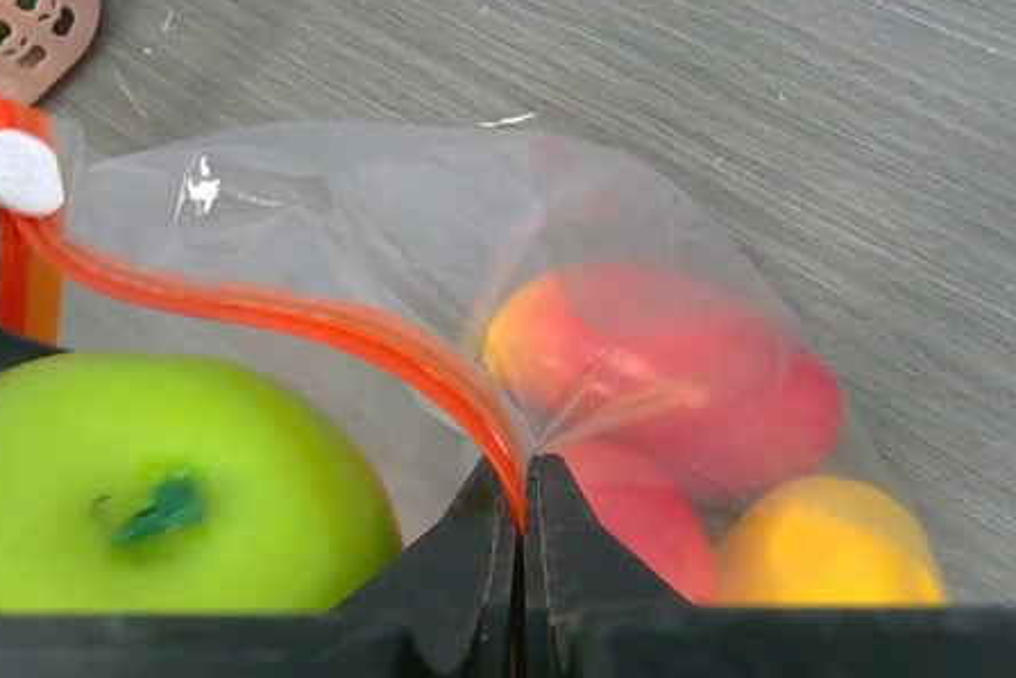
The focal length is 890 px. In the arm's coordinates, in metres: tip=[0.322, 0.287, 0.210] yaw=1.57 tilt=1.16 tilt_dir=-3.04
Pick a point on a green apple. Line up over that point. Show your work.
Green apple: pixel (116, 468)
Going straight down, the gripper lands at: (639, 549)
Error right in the image ≈ -0.035 m
Error up in the image ≈ -0.007 m (measured in the arm's xy plane; from this camera angle, the point appears above the landing spot)
Image right, in the arm's axes = (cos(yaw), sin(yaw)) = (cos(1.57), sin(1.57)) = (0.001, 1.000)
Image up, in the arm's axes = (-sin(yaw), cos(yaw)) = (-1.000, 0.001)
Move = error right · image right + error up · image up = -0.035 · (0.001, 1.000) + (-0.007) · (-1.000, 0.001) = (0.007, -0.035) m
Target = tip + move = (0.322, 0.287) + (0.007, -0.035) = (0.329, 0.252) m
Distance to move = √(0.007² + (-0.035)²) = 0.036 m
Lined up already (within 0.02 m)? 0.036 ≥ 0.02, so no
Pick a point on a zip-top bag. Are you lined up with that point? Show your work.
Zip-top bag: pixel (320, 207)
Going straight down, the gripper lands at: (639, 549)
Error right in the image ≈ -0.133 m
Error up in the image ≈ 0.147 m
Image right, in the arm's axes = (cos(yaw), sin(yaw)) = (cos(1.57), sin(1.57)) = (0.001, 1.000)
Image up, in the arm's axes = (-sin(yaw), cos(yaw)) = (-1.000, 0.001)
Move = error right · image right + error up · image up = -0.133 · (0.001, 1.000) + 0.147 · (-1.000, 0.001) = (-0.147, -0.133) m
Target = tip + move = (0.322, 0.287) + (-0.147, -0.133) = (0.175, 0.154) m
Distance to move = √((-0.147)² + (-0.133)²) = 0.198 m
Lined up (within 0.02 m)? 0.198 ≥ 0.02, so no
